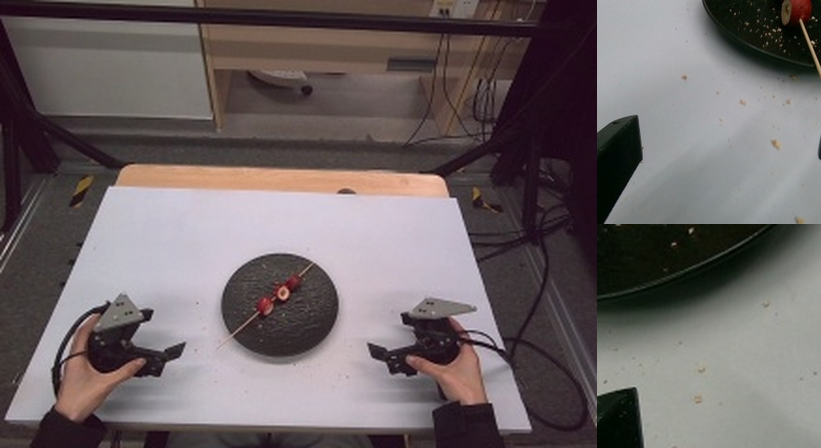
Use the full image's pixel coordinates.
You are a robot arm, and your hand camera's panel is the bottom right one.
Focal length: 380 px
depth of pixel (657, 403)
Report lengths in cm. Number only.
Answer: 15.0
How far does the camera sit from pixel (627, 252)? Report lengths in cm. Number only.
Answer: 19.8
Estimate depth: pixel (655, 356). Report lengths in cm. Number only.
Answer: 16.6
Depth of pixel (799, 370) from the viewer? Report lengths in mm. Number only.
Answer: 136
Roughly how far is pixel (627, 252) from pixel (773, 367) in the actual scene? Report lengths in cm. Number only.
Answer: 9.8
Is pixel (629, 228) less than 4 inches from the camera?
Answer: no
